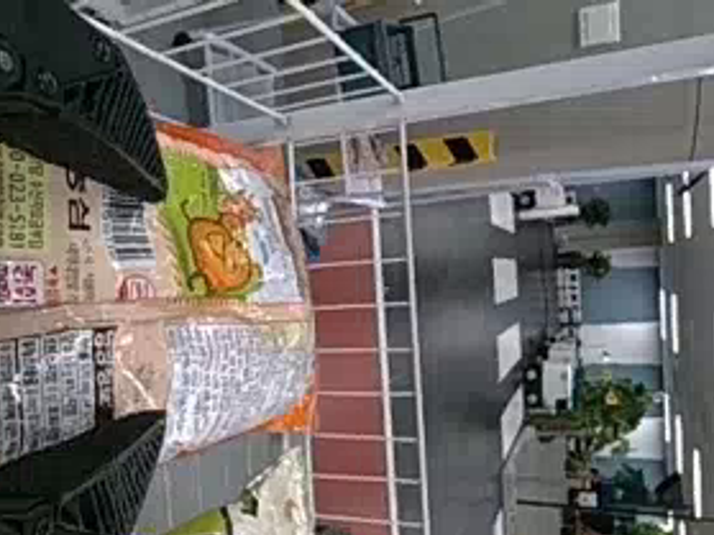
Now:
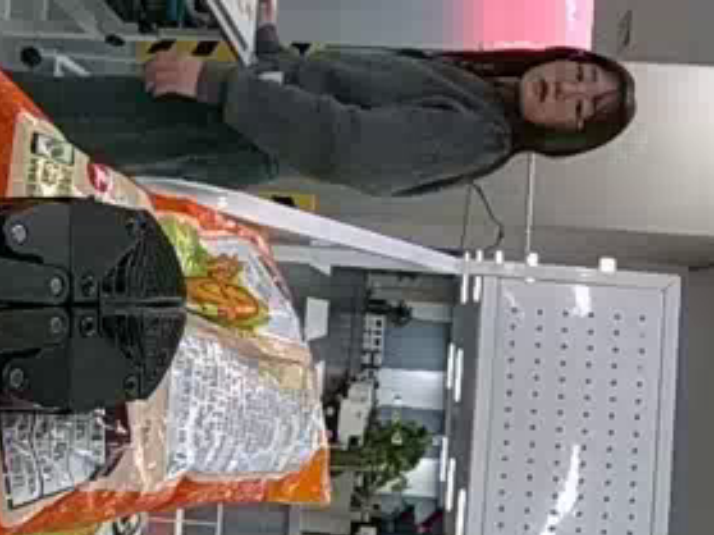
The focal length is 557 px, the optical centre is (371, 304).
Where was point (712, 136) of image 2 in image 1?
out of view
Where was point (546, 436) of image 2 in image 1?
out of view
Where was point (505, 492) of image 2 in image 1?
out of view
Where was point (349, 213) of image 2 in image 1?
[534, 141]
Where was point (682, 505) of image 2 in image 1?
out of view
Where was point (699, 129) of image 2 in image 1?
out of view
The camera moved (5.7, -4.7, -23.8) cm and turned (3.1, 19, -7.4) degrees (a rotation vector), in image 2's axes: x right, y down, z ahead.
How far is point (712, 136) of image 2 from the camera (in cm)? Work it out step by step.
Same point in image 1: out of view, so can't triangulate
Depth by eye ≈ 210.6 cm
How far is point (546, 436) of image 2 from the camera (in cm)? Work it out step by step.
Same point in image 1: out of view, so can't triangulate
Depth by eye ≈ 53.9 cm
